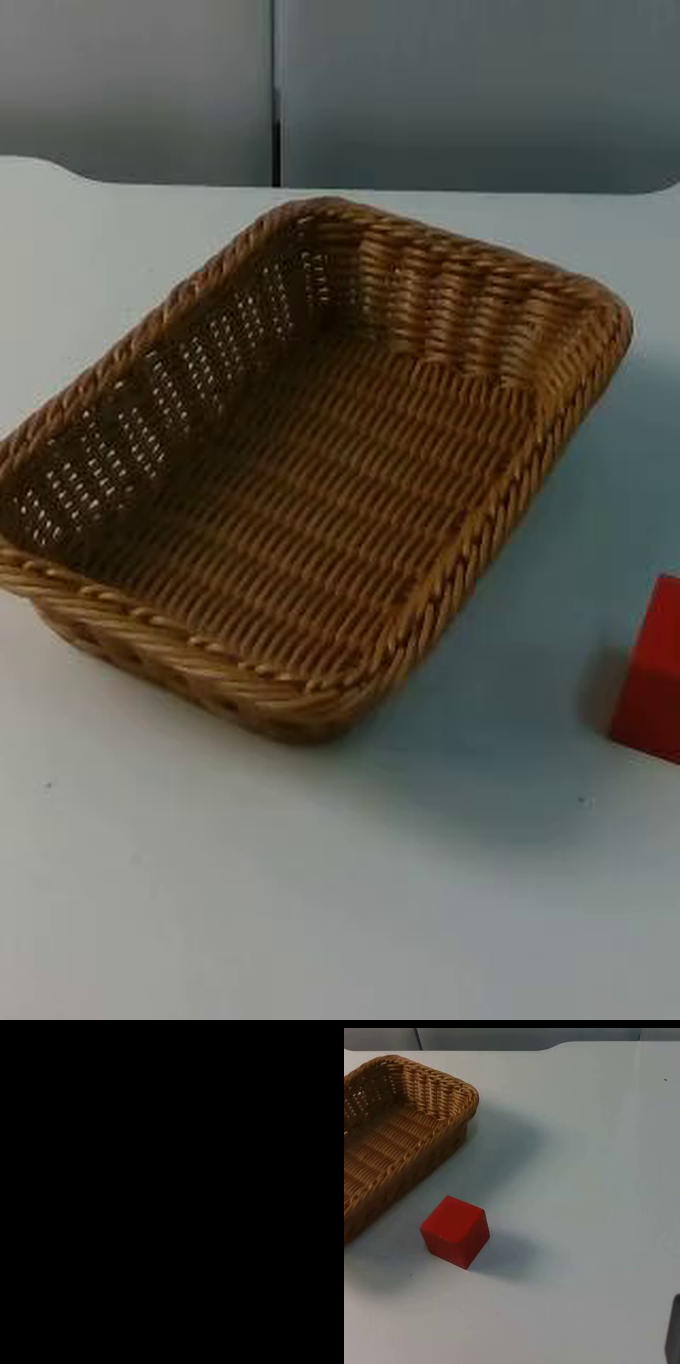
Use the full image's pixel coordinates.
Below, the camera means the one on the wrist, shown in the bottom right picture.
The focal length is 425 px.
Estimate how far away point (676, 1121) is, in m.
0.614
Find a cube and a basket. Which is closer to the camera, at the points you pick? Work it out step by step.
Cube: at (456, 1231), depth ≈ 43.6 cm
Basket: at (407, 1064), depth ≈ 60.8 cm
Depths: 43.6 < 60.8
Answer: cube
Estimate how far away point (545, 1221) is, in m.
0.508
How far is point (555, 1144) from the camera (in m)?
0.594
